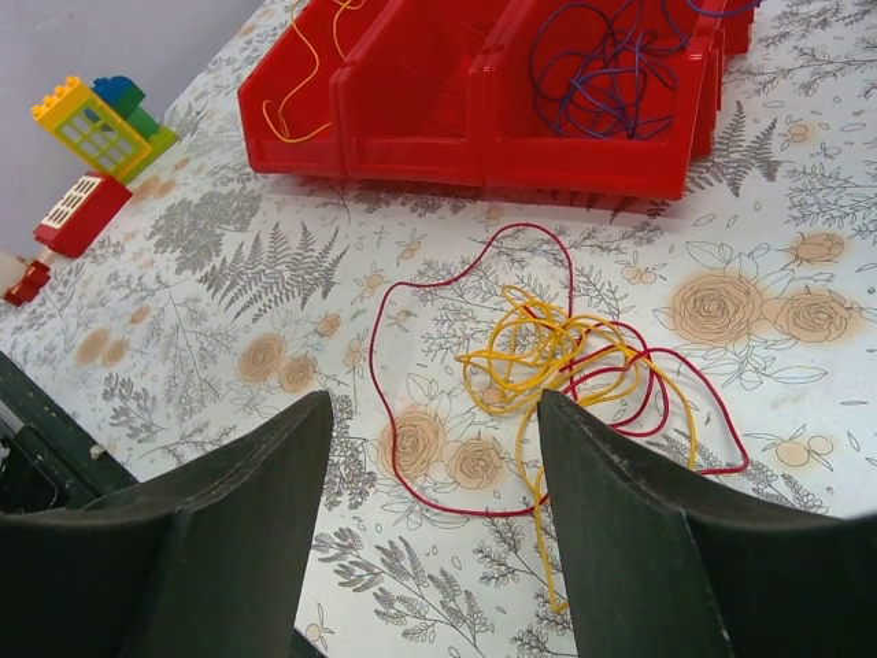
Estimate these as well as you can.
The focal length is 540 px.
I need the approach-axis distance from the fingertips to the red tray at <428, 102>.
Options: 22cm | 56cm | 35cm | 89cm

35cm

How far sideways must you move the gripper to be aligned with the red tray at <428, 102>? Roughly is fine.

left 1cm

